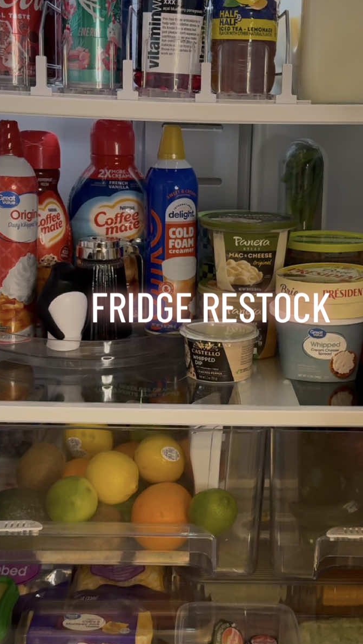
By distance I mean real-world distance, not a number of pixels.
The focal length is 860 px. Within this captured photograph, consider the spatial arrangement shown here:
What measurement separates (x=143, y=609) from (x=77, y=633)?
0.10 metres

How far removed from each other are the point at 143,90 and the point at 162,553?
1.99ft

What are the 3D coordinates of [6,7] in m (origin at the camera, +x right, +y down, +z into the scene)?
(-0.21, -0.38, 1.05)

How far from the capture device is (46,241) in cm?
126

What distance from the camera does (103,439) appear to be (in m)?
1.14

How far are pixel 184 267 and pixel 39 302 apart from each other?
0.21 m

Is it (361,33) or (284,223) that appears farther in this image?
(284,223)

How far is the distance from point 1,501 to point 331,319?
501 millimetres

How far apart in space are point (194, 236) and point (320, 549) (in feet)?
1.55

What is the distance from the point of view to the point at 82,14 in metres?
1.05

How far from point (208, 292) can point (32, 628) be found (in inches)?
20.0

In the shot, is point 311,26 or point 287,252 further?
point 287,252

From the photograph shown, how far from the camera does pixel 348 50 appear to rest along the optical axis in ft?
3.43

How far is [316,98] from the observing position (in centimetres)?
107

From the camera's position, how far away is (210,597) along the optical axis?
1.19 m

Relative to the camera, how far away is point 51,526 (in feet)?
3.78

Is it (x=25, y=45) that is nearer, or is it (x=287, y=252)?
(x=25, y=45)

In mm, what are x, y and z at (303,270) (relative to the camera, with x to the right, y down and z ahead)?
(172, -73, 1199)

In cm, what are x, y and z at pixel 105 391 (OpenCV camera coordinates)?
(-10, 9, 115)

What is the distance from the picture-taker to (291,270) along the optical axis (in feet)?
3.94

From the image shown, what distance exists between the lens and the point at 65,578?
1.22 metres
